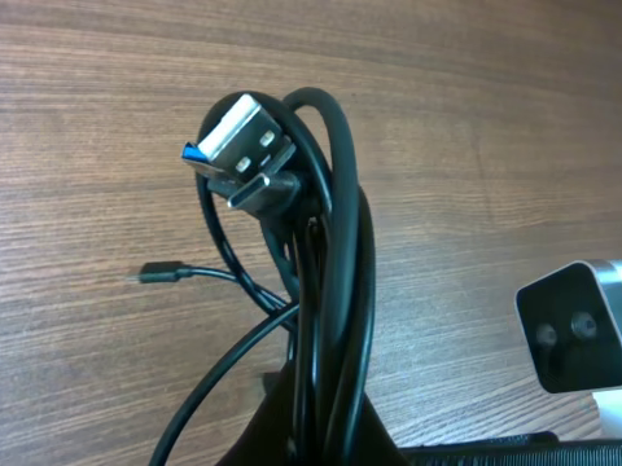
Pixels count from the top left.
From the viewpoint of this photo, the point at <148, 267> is 23.3 centimetres away.
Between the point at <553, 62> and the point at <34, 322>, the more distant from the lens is the point at <553, 62>.
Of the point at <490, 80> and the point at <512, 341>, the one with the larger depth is the point at <490, 80>.
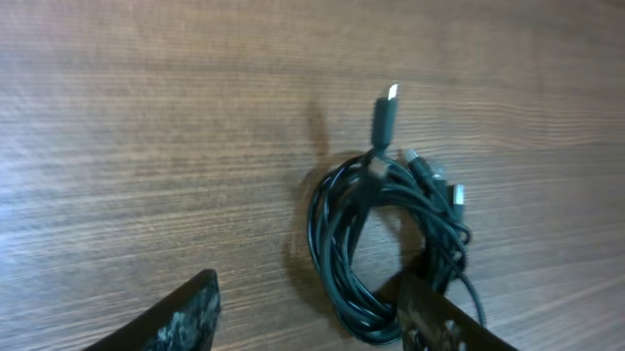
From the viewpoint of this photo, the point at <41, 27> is 13.4 centimetres away.
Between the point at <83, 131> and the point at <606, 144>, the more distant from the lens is the point at <606, 144>.
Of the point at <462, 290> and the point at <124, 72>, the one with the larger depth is the point at <462, 290>.
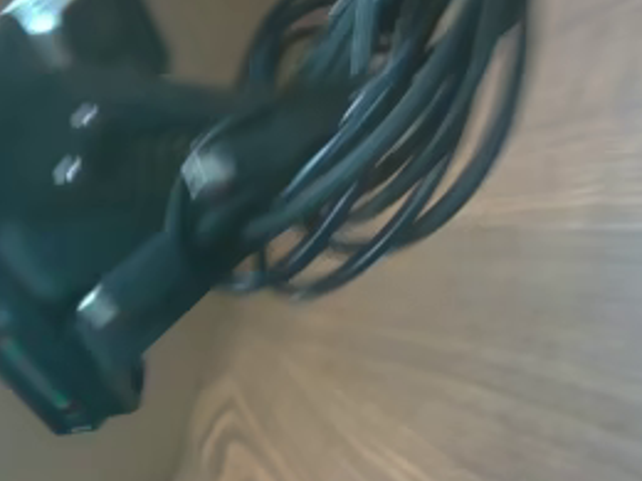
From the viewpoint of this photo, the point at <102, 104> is 19.4 centimetres away.
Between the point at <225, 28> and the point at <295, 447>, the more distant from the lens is the point at <225, 28>.
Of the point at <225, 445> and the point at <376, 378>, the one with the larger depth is the point at <225, 445>.
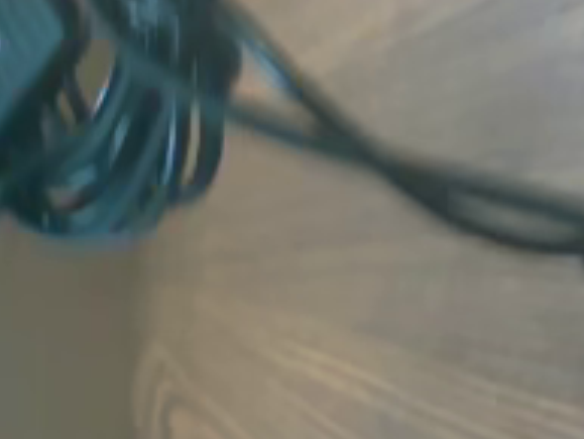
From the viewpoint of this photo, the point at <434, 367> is 36.5 centimetres away.
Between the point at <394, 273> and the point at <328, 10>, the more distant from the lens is the point at <328, 10>.
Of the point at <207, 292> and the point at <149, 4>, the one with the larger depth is the point at <207, 292>.
